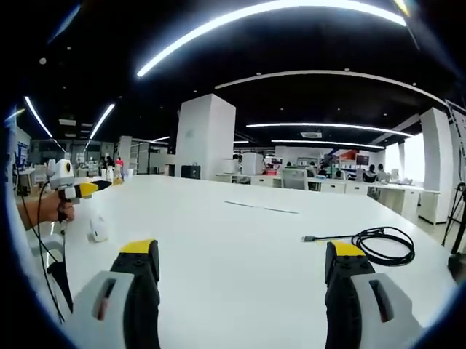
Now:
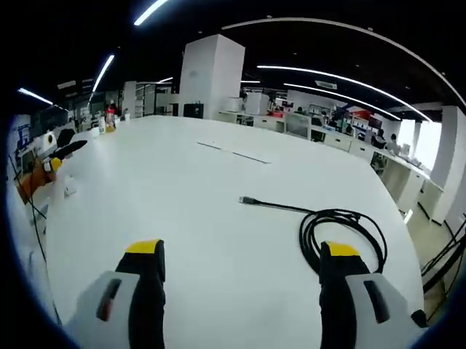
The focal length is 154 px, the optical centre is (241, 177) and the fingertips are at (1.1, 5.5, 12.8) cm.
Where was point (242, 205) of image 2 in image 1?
[305, 244]
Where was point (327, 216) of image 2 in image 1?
[363, 235]
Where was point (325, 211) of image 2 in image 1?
[361, 233]
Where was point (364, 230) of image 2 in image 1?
[391, 236]
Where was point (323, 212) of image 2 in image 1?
[360, 234]
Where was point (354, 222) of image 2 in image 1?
[381, 234]
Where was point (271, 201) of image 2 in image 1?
[325, 236]
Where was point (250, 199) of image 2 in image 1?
[310, 237]
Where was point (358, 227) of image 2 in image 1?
[386, 236]
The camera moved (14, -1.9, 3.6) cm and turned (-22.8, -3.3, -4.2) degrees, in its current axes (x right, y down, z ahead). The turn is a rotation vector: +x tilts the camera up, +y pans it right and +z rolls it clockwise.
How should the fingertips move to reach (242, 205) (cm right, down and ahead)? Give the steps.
In image 1: (305, 244)
Lens distortion: too large to triangulate
Depth by eye ≈ 26.3 cm
Right of the camera = (x − centre x) × depth ÷ focal length = (242 − 241) × 26.3 ÷ 154 = 0.2 cm
Down from the camera = (y − centre y) × depth ÷ focal length = (205 − 177) × 26.3 ÷ 154 = 4.8 cm
Offset = (right, down, depth) − fingertips = (0.2, 4.8, 26.3) − (1.1, 5.5, 12.8) = (-0.9, -0.7, 13.5) cm
Would closing now pinch that exact spot? no
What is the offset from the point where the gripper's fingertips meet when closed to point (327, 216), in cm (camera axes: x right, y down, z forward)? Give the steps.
In image 1: (363, 235)
Lens distortion: too large to triangulate
Depth by eye ≈ 24.0 cm
Right of the camera ≈ 15.4 cm
Down from the camera ≈ 7.0 cm
Offset = (right, down, depth) − fingertips = (15.4, 7.0, 24.0) − (1.1, 5.5, 12.8) = (14.3, 1.5, 11.2) cm
Would closing now pinch that exact spot? no
